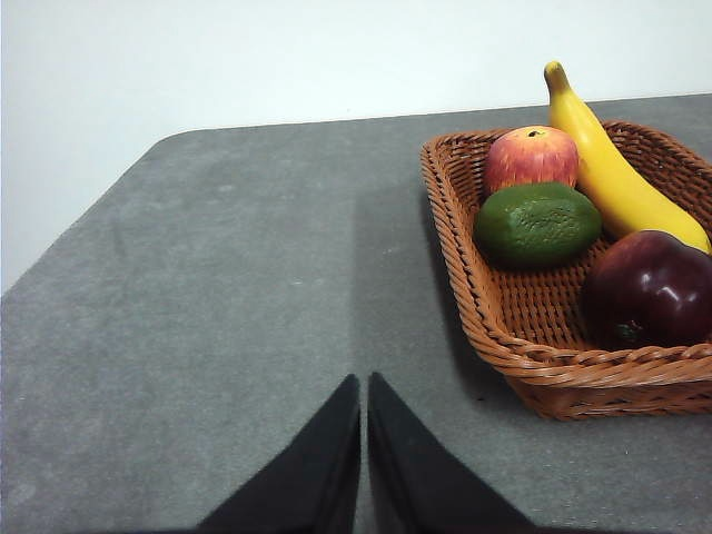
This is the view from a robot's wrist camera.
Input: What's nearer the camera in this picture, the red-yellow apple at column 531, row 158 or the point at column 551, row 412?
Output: The closer one is the point at column 551, row 412.
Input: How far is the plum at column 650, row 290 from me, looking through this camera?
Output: It's about 243 mm away.
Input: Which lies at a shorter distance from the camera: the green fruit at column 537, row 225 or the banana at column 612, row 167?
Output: The green fruit is in front.
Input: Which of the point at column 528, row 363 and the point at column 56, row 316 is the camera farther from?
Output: The point at column 56, row 316 lies farther out.
